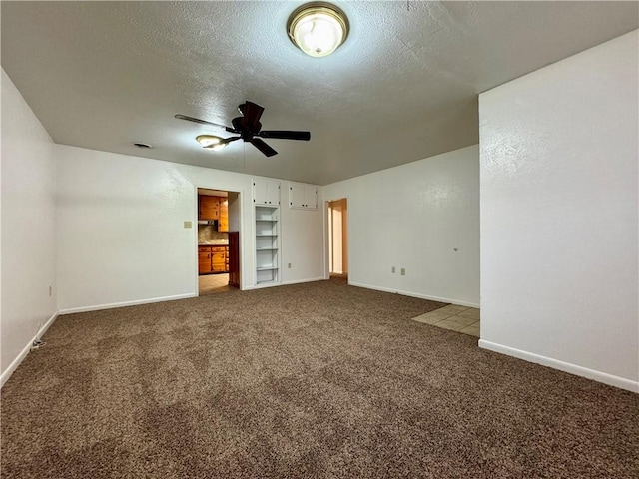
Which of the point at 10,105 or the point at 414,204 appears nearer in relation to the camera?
the point at 10,105

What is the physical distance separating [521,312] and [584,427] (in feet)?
2.93

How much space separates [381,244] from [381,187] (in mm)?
1118

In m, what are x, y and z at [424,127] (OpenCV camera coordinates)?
(1.25, -1.33, 3.04)

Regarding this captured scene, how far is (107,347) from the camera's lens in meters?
2.38

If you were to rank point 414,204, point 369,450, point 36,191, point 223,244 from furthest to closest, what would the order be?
point 223,244 → point 414,204 → point 36,191 → point 369,450

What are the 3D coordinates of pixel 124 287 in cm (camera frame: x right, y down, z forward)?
(-295, 73, 388)

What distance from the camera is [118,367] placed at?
200 centimetres

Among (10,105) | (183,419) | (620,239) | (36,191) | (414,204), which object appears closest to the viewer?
(183,419)

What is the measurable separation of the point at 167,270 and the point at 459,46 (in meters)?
4.63

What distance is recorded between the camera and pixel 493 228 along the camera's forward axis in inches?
88.0

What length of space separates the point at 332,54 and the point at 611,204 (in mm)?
2125

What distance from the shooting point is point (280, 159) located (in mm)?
4137

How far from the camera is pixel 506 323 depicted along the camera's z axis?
2.18m

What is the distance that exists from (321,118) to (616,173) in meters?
2.36

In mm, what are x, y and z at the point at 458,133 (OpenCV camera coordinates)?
(1744, -1331, 3217)

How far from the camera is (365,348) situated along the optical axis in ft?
7.63

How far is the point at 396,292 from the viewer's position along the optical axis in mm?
4699

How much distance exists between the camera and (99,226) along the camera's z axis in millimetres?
3715

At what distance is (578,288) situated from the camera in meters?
1.84

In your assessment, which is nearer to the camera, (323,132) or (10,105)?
(10,105)

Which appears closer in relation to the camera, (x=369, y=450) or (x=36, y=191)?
(x=369, y=450)

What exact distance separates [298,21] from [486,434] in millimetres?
2439
